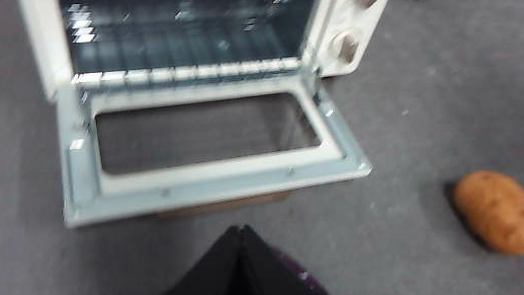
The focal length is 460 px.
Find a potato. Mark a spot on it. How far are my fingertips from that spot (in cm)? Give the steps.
Where the fingertips would meet: at (242, 259), depth ≈ 12.3 cm
Potato: at (500, 211), depth ≈ 44.3 cm
Ahead = object depth − fingertip depth = 44.3 − 12.3 = 32.0 cm
Right of the fingertips ≈ 24.9 cm
Down from the fingertips ≈ 3.1 cm
Straight-line distance = √(ahead² + right² + down²) = √(32.0² + 24.9² + 3.1²) = 40.7 cm
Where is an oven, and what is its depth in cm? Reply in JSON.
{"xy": [189, 26], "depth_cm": 57.6}
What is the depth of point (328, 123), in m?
0.496
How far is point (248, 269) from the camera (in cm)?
10.4
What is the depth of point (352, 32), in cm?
51.8
